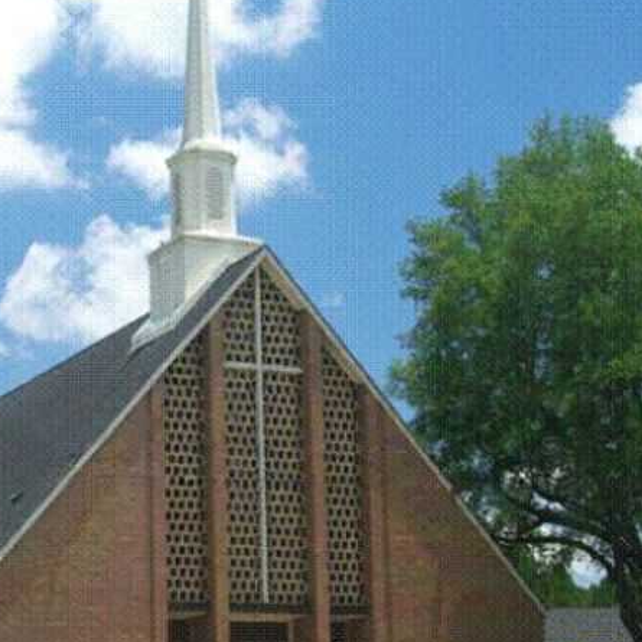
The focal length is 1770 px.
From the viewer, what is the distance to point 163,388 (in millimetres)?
34323

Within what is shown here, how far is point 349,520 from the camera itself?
3622 centimetres

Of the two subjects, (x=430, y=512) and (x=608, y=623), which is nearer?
(x=430, y=512)

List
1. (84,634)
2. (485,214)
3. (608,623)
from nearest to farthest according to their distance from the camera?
1. (84,634)
2. (485,214)
3. (608,623)

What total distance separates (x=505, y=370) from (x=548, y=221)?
3.38 metres

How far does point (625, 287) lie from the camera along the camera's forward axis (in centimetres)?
3521

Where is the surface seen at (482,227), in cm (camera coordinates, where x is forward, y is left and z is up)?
(3843, -351, 204)

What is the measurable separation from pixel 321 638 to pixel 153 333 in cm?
781

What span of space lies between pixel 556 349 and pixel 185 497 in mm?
8078

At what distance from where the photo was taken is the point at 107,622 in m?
32.8

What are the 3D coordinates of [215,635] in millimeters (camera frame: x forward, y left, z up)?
(33687, 1990, -5930)

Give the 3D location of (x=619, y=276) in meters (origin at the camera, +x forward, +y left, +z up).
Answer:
(35.17, -5.93, 0.89)

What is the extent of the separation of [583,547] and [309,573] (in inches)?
280

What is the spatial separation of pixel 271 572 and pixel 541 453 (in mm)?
6504

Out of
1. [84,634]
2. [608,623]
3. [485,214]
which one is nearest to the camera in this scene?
[84,634]

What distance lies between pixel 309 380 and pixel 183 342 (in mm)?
2932

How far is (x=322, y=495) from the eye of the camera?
116ft

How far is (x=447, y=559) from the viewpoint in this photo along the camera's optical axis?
36.7 metres

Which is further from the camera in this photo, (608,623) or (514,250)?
(608,623)

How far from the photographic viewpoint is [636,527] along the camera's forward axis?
36645mm

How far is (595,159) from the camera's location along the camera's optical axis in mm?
37042

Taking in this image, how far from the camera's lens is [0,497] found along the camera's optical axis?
36.6 meters

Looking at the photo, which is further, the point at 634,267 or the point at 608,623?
the point at 608,623
